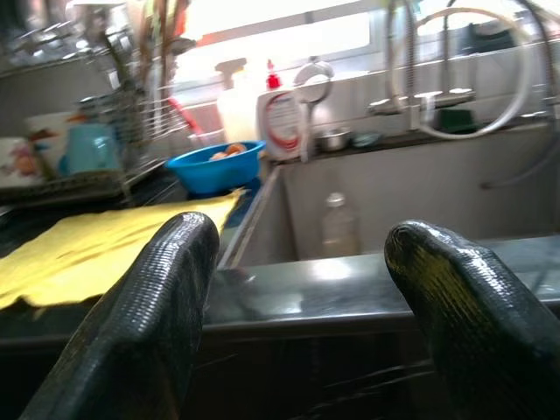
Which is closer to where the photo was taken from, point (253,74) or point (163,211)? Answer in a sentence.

Point (163,211) sits closer.

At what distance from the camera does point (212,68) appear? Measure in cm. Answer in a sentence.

It's about 70.7 cm away.

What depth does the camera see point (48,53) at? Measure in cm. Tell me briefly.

59.5 cm from the camera.

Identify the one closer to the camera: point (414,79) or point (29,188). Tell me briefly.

Point (414,79), by the look of it.

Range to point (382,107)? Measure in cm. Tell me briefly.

About 64.5 cm from the camera.

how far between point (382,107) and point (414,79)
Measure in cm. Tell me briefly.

roughly 14.6 cm

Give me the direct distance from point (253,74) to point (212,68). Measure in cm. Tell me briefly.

Around 9.5 cm.

